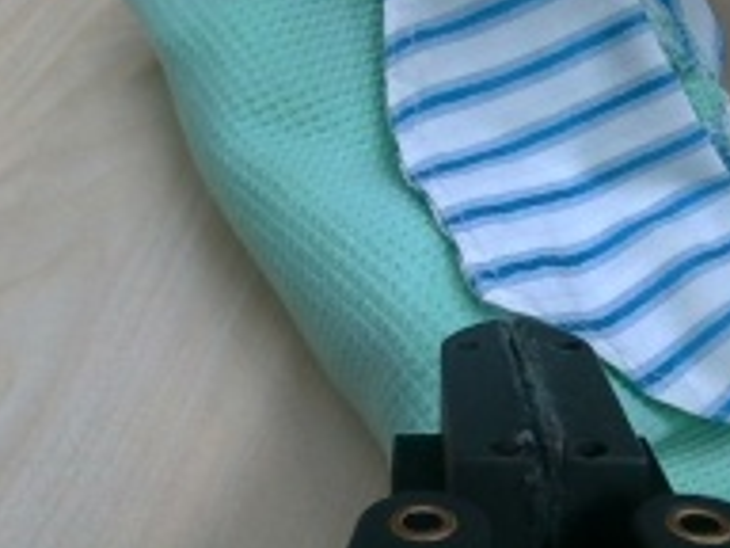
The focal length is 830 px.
<question>Compare the spot at x=192, y=47 with the spot at x=32, y=28: which one is closer to the camera?</question>
<answer>the spot at x=192, y=47</answer>
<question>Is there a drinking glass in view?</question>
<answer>No, there is no drinking glass in view.</answer>
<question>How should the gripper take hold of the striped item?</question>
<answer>Pinch an edge and lift gently</answer>
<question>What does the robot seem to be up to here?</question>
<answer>Picking up or handling cloths</answer>
